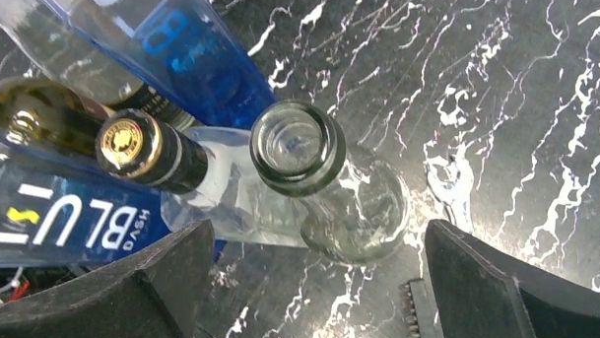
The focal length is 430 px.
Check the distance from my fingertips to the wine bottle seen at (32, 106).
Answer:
about 23.6cm
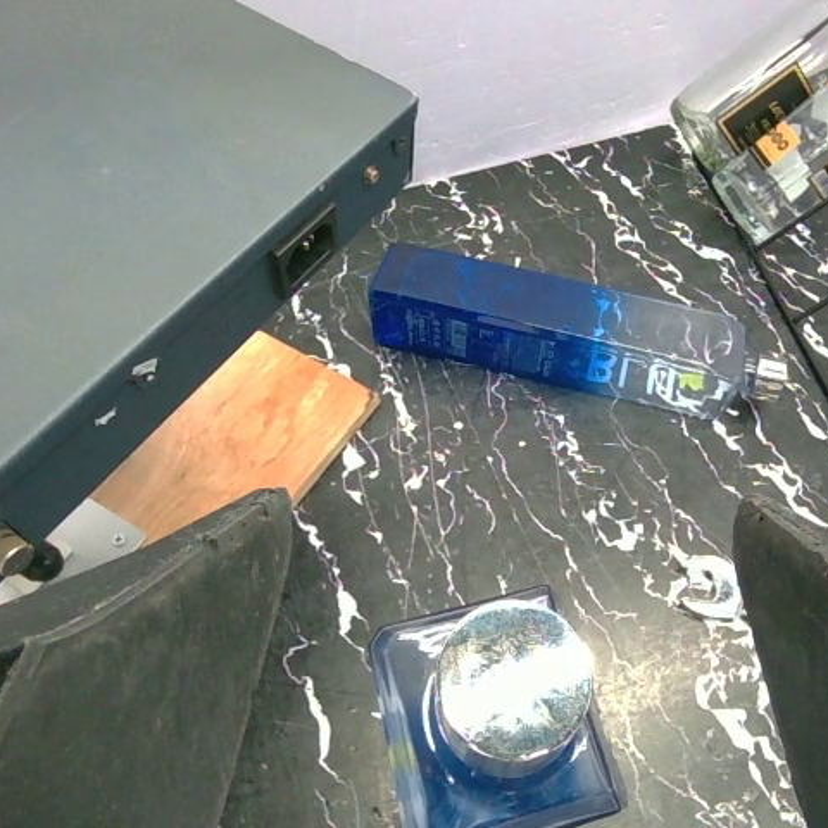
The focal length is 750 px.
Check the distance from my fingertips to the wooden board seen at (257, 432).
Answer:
about 41.6cm
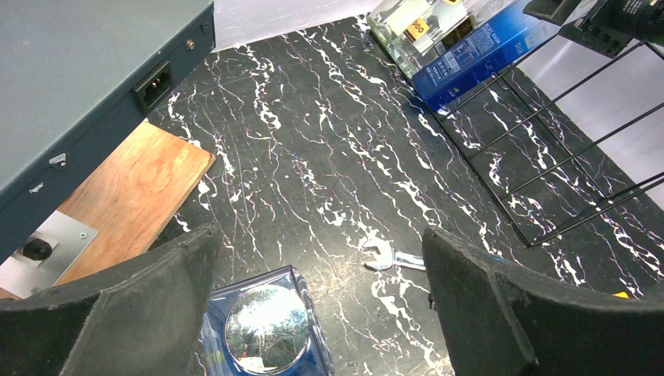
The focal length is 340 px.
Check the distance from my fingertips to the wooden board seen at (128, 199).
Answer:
about 40.1cm
